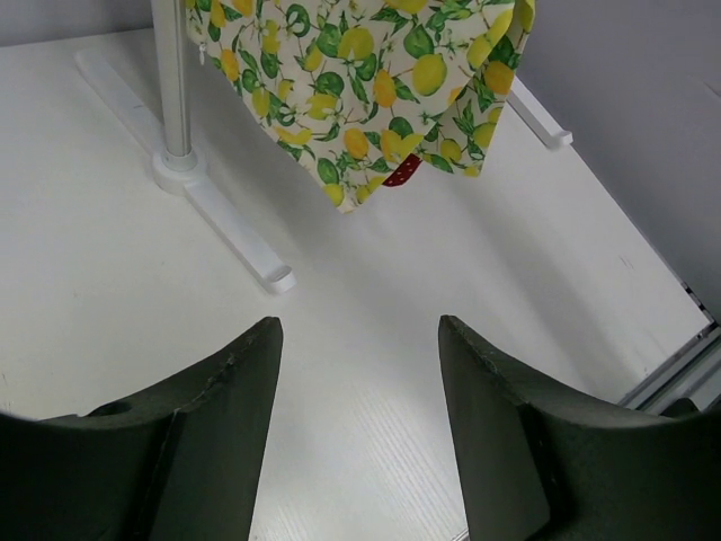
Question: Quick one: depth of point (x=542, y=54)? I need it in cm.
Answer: 75.4

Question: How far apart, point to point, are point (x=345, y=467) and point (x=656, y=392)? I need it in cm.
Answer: 42.2

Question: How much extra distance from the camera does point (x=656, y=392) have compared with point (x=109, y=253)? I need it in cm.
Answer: 12.4

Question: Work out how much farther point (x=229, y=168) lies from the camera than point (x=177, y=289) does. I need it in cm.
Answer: 7.5

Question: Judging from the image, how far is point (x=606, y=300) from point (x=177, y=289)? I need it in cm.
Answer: 53.9

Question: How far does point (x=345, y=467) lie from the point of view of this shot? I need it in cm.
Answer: 41.2

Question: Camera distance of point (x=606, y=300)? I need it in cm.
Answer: 58.9

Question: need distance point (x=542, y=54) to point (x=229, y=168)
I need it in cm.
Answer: 58.7

